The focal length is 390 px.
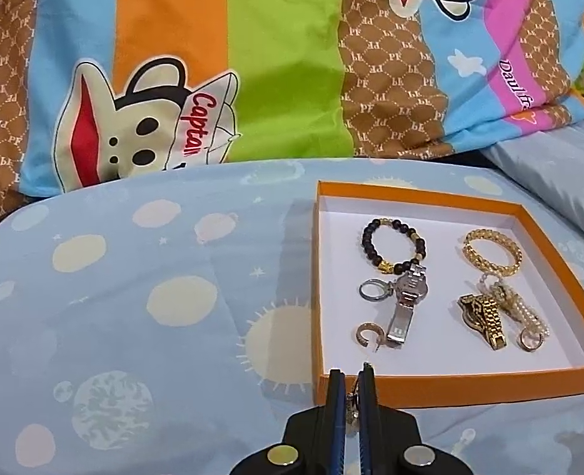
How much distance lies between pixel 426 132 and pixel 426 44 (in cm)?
14.8

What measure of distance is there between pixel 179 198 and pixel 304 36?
0.800 ft

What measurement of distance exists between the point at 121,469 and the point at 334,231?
0.241 meters

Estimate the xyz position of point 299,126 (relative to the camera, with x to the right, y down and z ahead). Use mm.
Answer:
(6, -129, 434)

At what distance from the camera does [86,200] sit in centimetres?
35.5

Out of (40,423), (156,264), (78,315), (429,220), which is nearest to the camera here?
(40,423)

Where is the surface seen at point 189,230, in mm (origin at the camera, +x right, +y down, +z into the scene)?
(-87, -7, 316)

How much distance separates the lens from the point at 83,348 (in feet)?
0.701

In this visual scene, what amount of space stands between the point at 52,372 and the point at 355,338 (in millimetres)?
196

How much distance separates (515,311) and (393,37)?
0.403m

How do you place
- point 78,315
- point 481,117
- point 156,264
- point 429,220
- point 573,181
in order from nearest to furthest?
point 78,315
point 156,264
point 429,220
point 573,181
point 481,117

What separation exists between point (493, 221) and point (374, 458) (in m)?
0.333

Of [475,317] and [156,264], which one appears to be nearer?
[475,317]

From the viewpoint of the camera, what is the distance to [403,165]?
447 mm

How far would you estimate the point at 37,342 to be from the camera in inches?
8.37

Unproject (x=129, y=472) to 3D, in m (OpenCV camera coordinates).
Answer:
(-0.086, 0.111, 0.153)

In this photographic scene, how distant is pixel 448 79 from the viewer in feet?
1.561

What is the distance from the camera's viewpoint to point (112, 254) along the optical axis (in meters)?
0.289

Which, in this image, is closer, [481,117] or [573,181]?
[573,181]

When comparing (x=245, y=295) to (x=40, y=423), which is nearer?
(x=40, y=423)

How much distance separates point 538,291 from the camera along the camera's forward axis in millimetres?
270

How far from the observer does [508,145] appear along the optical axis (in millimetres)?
463

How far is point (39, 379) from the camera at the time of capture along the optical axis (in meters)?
0.191
